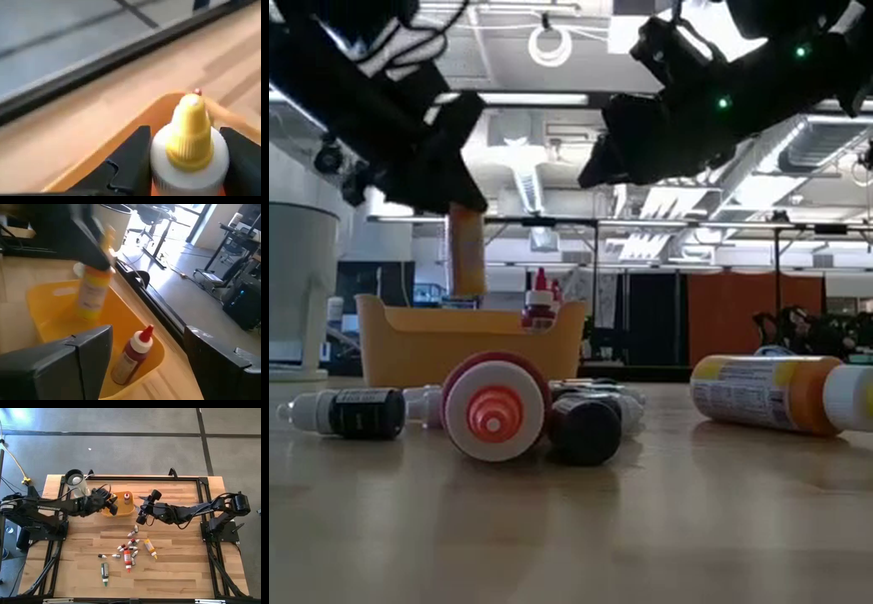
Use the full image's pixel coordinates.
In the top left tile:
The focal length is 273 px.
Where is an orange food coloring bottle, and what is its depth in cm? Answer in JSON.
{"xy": [186, 162], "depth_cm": 8.2}
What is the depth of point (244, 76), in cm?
39.5
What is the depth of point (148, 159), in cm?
8.1
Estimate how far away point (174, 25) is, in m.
0.44
